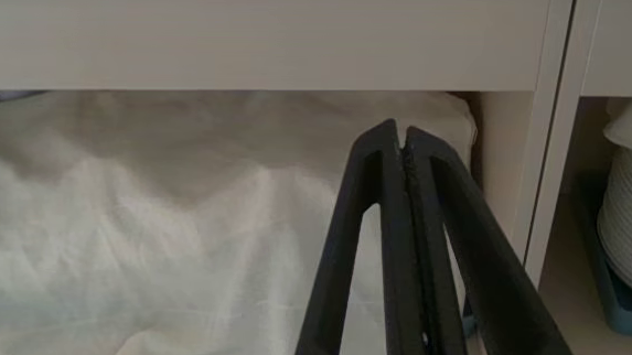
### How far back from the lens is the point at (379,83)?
roughly 0.546m

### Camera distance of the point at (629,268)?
roughly 0.837m

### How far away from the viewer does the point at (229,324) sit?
roughly 0.805m

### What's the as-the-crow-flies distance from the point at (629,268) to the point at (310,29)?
roughly 0.536m

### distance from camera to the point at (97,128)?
roughly 0.829m

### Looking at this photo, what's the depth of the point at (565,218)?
roughly 0.975m

